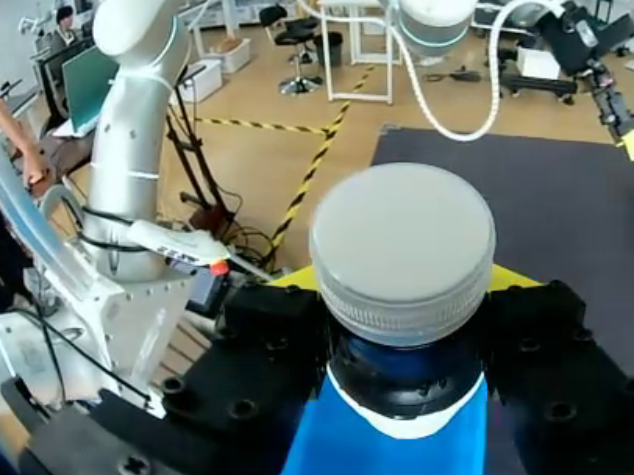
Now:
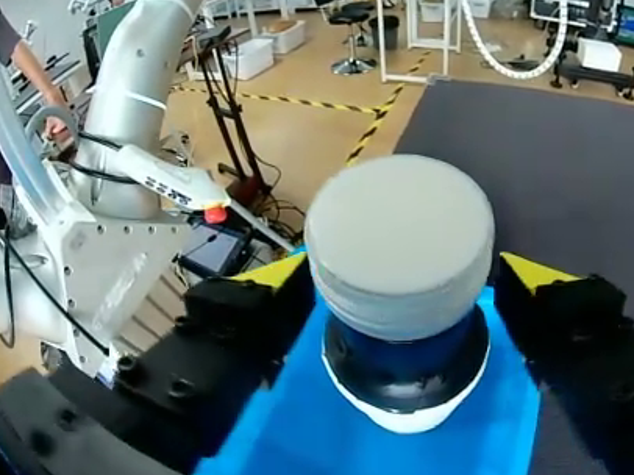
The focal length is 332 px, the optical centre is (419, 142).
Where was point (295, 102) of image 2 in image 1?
[247, 125]
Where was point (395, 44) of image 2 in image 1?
[340, 60]
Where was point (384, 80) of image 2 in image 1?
[331, 99]
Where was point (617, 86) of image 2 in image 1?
[557, 93]
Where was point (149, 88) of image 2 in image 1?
[144, 164]
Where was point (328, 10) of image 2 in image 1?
[273, 29]
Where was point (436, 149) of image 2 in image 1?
hidden
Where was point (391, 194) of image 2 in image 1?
moved
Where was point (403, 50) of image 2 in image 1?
[347, 66]
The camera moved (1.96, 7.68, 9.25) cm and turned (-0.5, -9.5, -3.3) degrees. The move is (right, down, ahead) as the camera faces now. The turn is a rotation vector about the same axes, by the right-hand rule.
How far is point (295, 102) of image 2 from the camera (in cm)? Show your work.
Same point in image 1: (247, 125)
Lens distortion: too large to triangulate
Depth ≈ 206.6 cm
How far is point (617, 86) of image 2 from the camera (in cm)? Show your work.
Same point in image 1: (557, 93)
Lens distortion: too large to triangulate
Depth ≈ 212.7 cm
